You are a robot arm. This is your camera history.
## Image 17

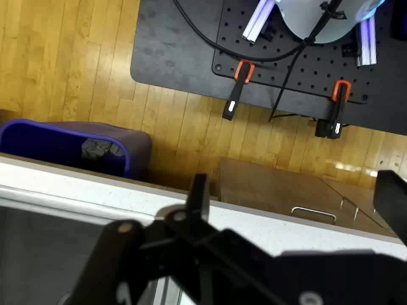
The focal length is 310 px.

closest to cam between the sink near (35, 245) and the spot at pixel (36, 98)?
The sink near (35, 245).
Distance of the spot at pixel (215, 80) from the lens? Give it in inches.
22.4in.
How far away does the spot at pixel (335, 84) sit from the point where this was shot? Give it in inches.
21.7in.
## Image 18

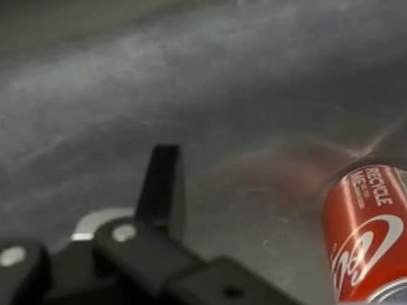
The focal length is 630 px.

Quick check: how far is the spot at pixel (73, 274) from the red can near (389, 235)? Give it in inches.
6.5in.
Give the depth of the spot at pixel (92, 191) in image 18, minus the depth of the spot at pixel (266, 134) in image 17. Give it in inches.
-41.7in.
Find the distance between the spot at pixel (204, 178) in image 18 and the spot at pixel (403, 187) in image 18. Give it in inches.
3.9in.
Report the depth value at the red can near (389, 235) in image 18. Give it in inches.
9.8in.
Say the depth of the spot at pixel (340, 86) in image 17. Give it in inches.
21.5in.
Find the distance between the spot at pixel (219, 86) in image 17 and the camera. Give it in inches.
22.5in.
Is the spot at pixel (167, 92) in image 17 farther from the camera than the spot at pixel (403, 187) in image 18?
Yes.
